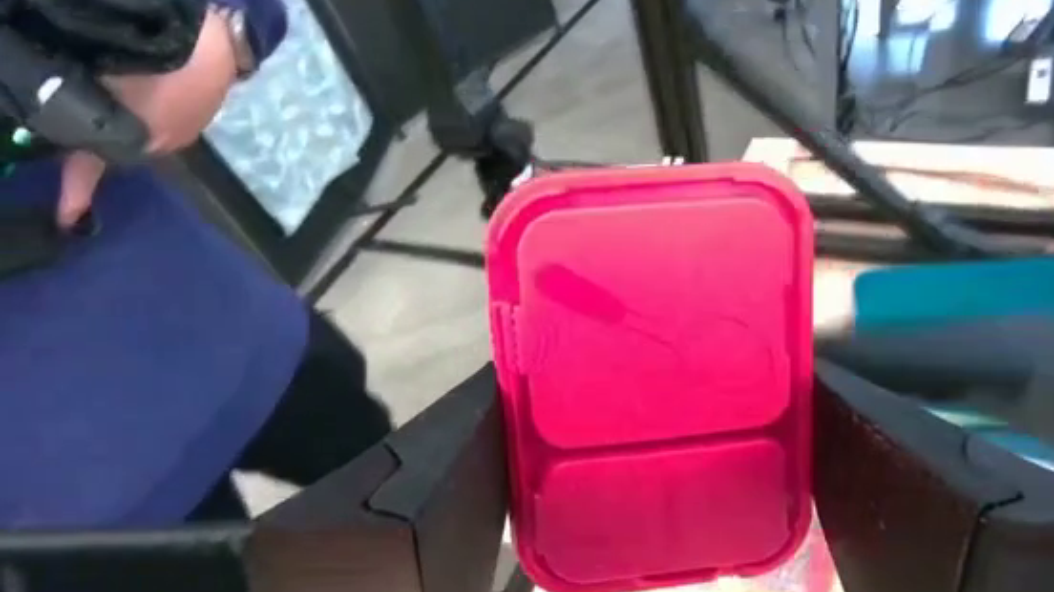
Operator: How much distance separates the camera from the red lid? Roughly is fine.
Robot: 89 mm
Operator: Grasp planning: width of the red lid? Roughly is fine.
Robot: 45 mm
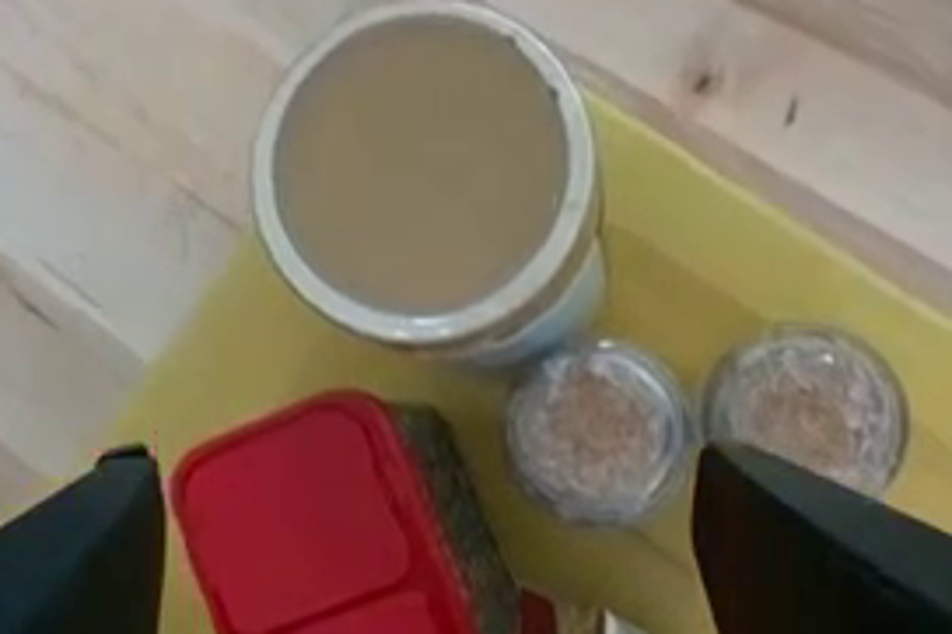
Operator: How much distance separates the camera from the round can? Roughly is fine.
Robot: 191 mm
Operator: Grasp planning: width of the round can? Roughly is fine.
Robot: 59 mm
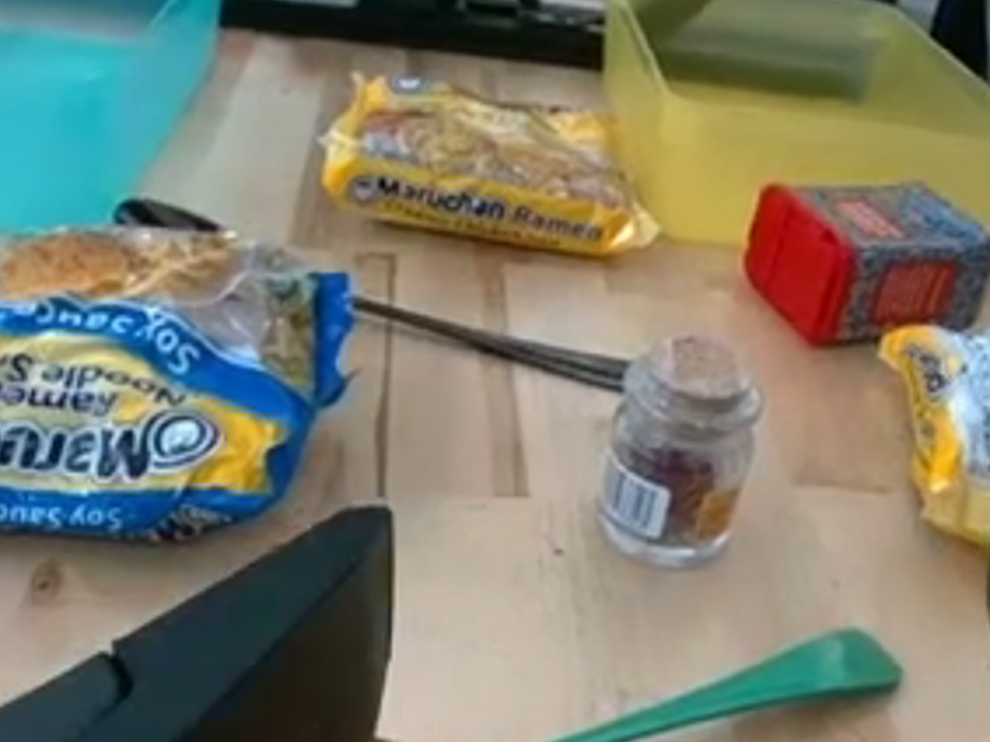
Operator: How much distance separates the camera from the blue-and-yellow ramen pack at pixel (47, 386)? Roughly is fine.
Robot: 302 mm
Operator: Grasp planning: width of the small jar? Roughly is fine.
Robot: 39 mm
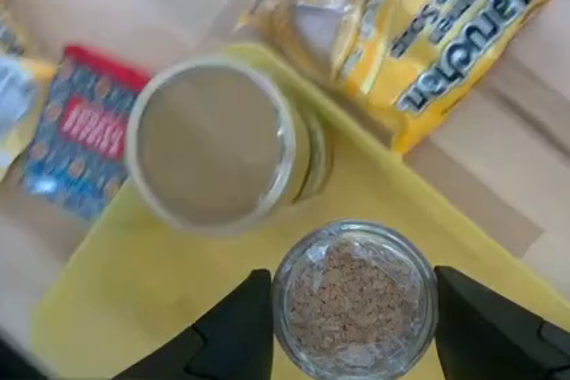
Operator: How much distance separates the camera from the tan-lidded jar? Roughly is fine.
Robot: 140 mm
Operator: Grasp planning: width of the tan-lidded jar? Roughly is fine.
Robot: 58 mm
